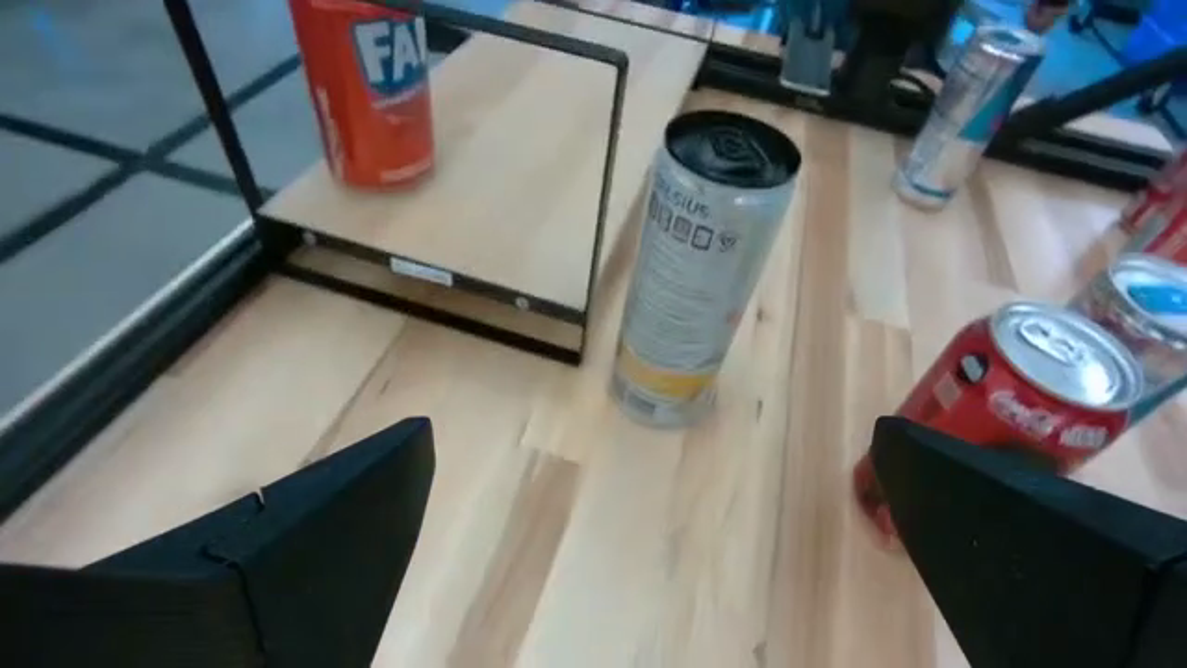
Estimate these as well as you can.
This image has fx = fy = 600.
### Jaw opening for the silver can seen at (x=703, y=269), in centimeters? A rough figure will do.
approx. 5 cm

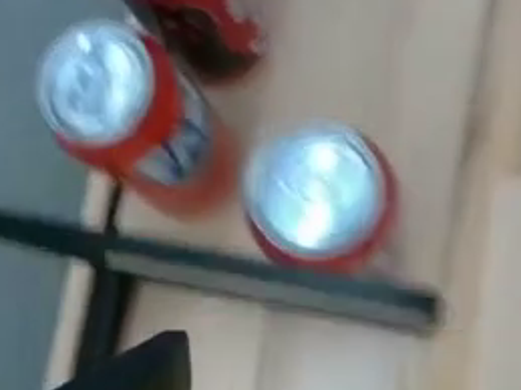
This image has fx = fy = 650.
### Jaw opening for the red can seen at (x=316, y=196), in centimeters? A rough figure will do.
approx. 6 cm

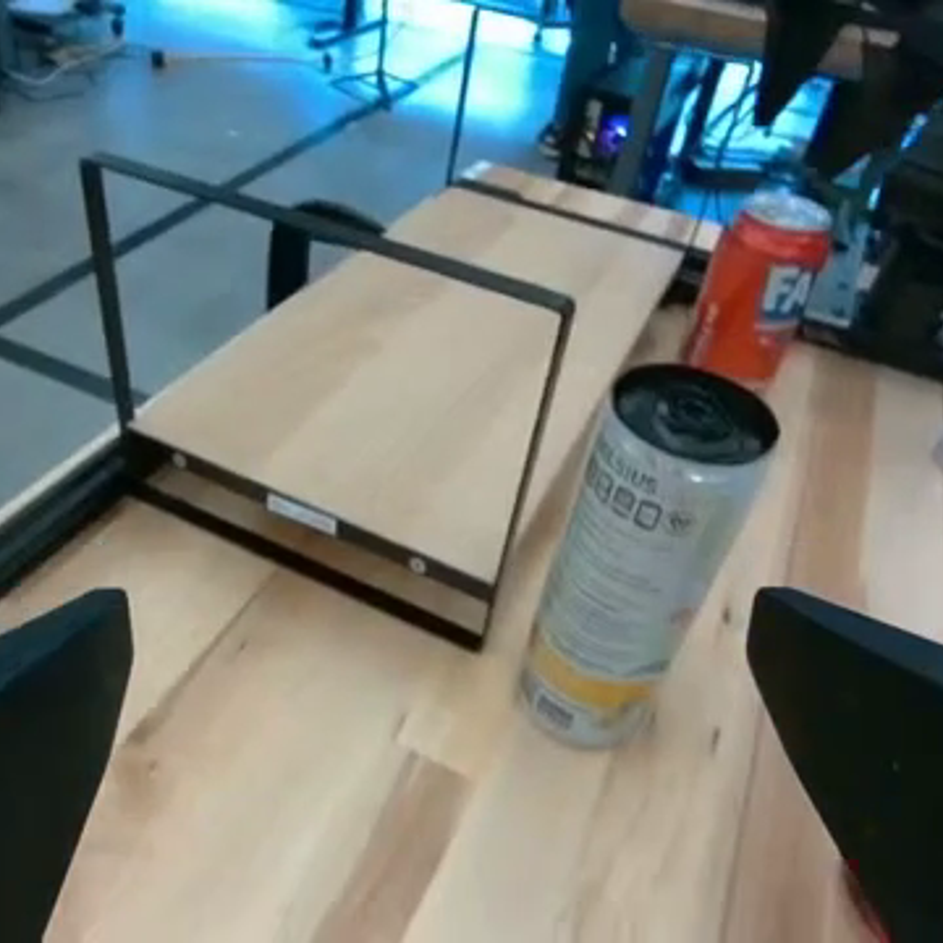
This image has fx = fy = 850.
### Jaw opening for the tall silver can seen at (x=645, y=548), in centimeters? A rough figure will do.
approx. 5 cm

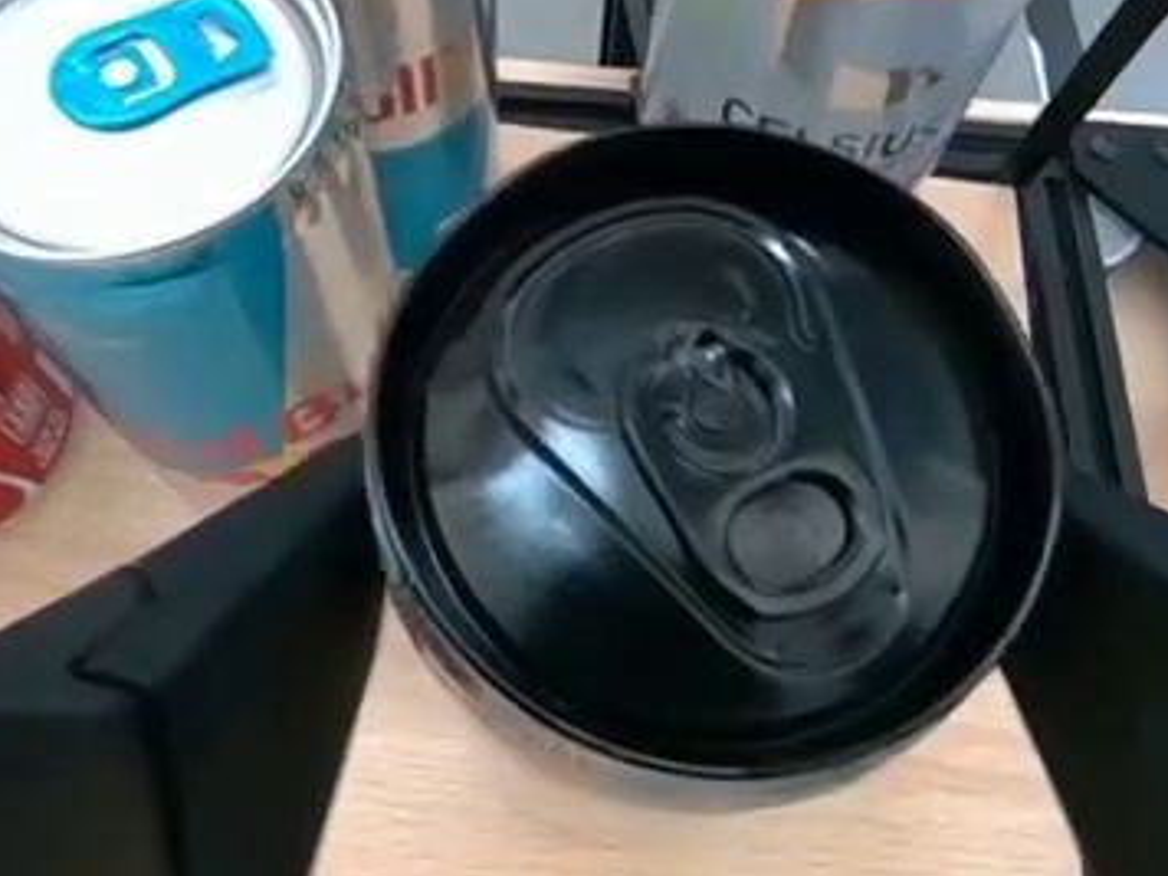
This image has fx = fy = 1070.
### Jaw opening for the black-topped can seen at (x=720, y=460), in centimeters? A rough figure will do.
approx. 6 cm

